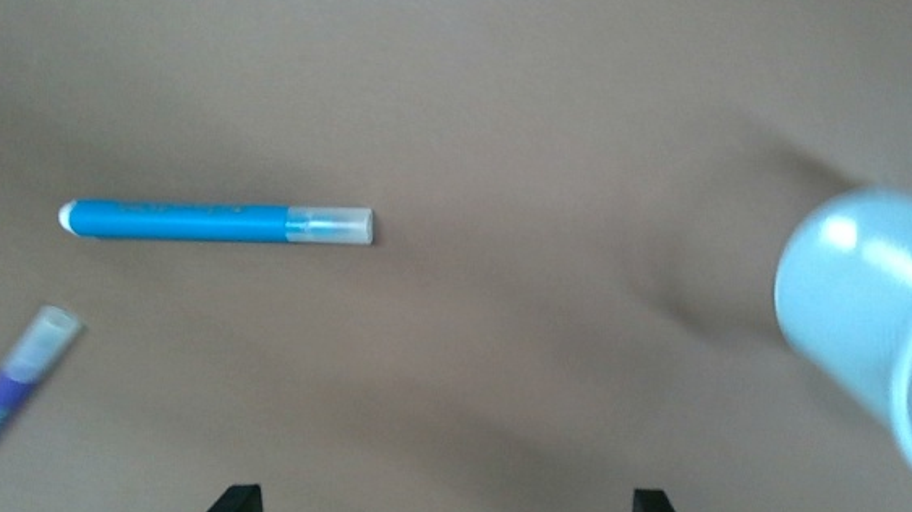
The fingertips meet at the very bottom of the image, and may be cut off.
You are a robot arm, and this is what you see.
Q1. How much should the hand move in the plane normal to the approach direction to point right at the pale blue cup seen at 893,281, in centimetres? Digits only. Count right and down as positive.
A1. (+14.3, -5.3)

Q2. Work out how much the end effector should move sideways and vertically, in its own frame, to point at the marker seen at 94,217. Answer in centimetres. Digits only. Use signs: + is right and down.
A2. (-15.6, -7.3)

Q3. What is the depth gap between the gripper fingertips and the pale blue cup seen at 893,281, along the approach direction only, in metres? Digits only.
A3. 0.048

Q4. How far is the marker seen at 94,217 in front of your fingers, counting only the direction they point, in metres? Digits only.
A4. 0.106

